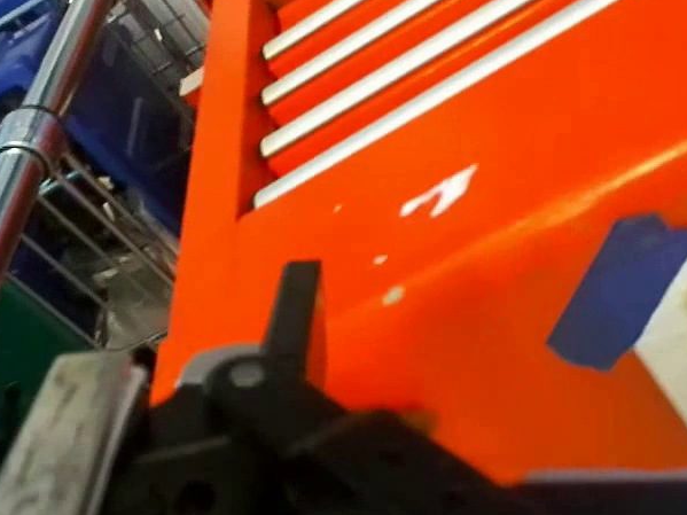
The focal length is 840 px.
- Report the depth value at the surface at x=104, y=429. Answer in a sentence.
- The camera's distance to the surface at x=104, y=429 comes out to 10.3 centimetres.
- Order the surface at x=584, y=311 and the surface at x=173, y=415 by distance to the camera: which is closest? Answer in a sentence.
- Between the surface at x=584, y=311 and the surface at x=173, y=415, the one closer to the camera is the surface at x=173, y=415.
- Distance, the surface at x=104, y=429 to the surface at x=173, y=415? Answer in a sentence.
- The surface at x=104, y=429 and the surface at x=173, y=415 are 1.4 centimetres apart.
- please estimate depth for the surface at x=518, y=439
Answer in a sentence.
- The camera's distance to the surface at x=518, y=439 comes out to 29.3 centimetres.
